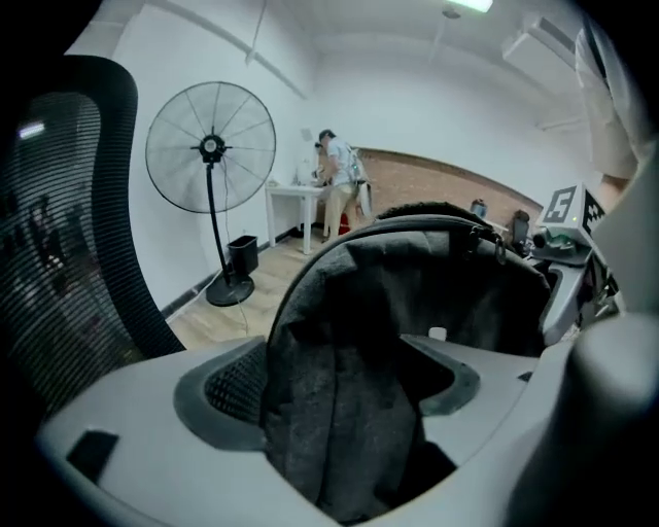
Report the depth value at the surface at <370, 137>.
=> Approximately 1957 mm.
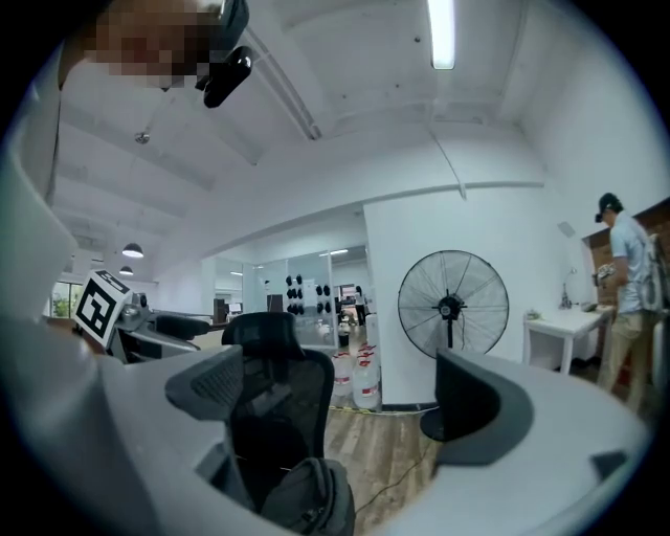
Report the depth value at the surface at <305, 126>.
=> Approximately 1696 mm.
